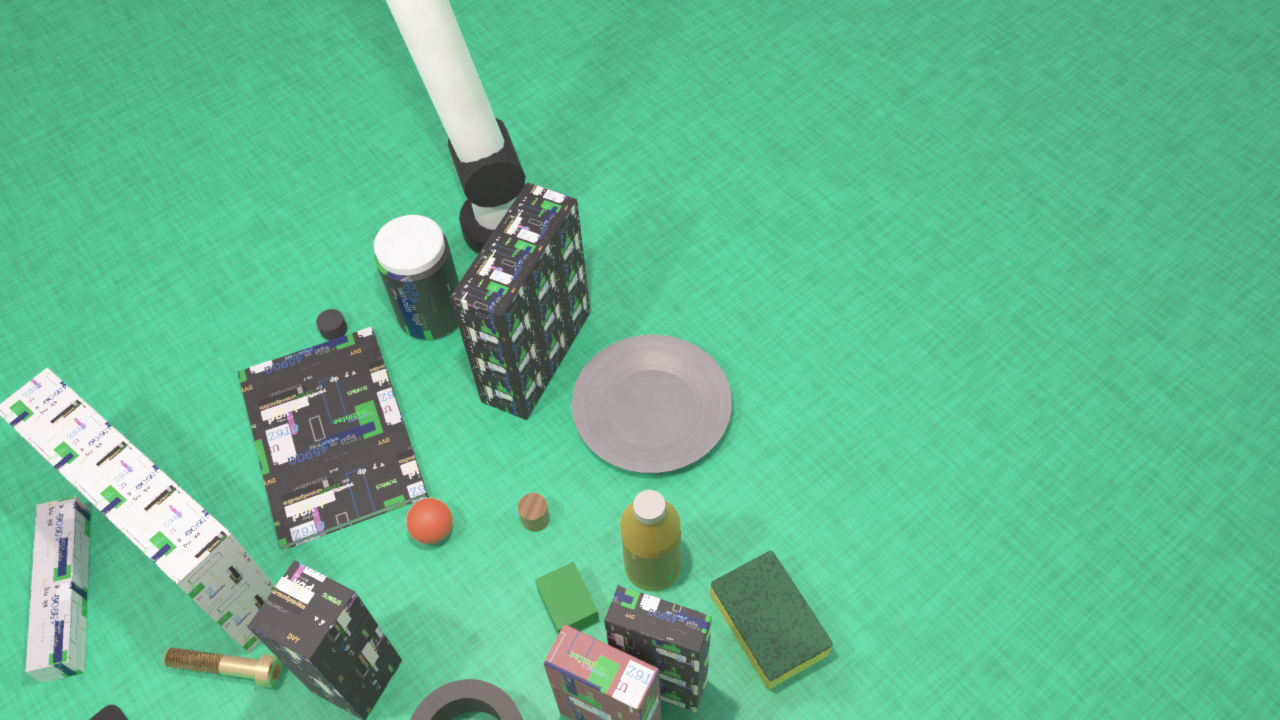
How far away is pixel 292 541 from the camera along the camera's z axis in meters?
1.184

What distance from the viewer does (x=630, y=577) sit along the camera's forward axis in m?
1.150

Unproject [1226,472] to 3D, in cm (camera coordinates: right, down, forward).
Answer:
(64.2, 12.3, 120.8)

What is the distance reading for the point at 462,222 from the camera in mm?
1388

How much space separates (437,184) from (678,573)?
634mm

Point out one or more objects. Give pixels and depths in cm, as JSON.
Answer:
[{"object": "box", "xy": [327, 639], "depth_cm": 94.4}]

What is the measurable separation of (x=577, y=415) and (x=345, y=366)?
0.942 feet

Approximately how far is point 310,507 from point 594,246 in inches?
18.64

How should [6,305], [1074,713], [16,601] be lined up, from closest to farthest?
1. [1074,713]
2. [16,601]
3. [6,305]

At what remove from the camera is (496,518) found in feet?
3.954

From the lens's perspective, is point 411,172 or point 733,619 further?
point 411,172

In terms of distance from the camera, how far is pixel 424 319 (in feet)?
4.240

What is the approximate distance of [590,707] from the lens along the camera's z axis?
1.004 meters

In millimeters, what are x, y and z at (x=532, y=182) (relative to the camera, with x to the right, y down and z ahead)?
(-143, -236, 1466)

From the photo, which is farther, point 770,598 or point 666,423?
point 666,423

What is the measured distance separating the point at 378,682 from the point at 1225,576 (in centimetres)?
87.1

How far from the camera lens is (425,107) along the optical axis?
1.548 m

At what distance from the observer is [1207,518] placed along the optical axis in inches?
46.46
